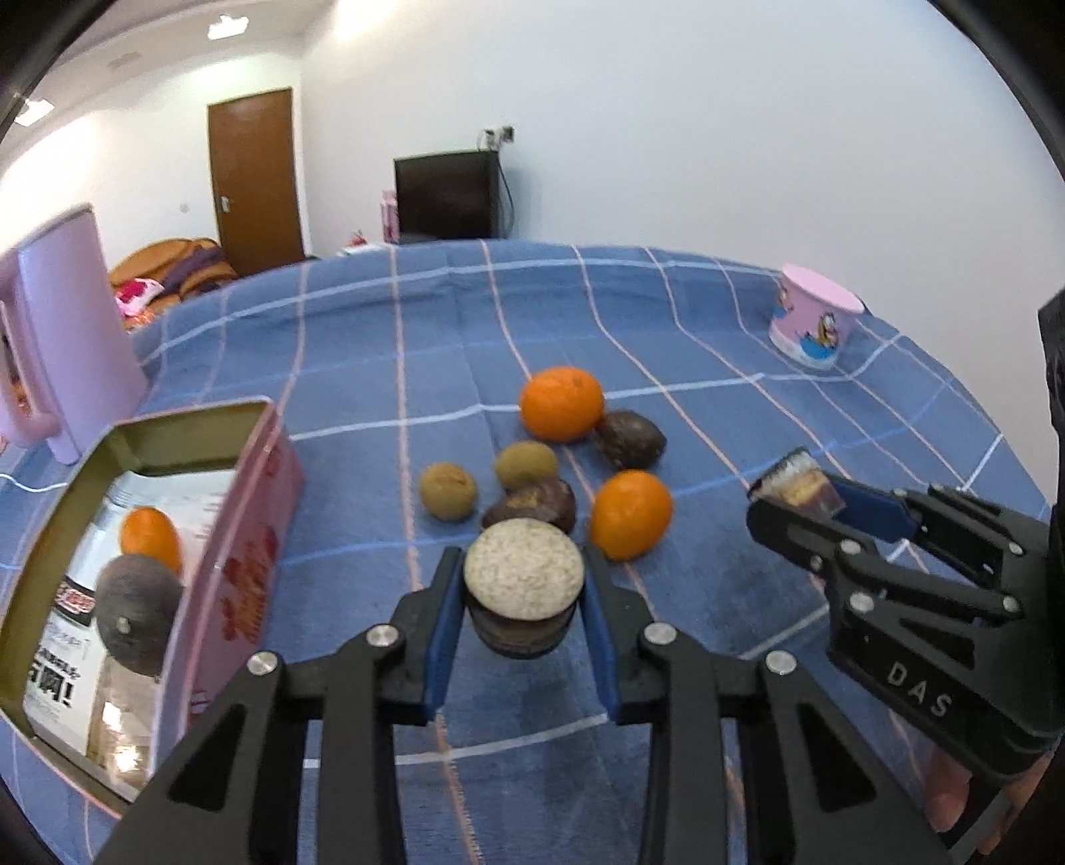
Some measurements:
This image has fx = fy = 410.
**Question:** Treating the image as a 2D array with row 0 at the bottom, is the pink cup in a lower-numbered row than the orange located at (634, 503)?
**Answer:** No.

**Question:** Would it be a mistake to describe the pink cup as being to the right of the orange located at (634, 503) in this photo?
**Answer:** No.

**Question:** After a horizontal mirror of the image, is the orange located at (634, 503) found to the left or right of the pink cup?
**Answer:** Right.

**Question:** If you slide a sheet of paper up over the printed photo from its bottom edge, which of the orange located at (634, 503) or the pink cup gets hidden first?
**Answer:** The orange.

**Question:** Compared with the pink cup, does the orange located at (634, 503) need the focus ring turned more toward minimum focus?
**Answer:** Yes.

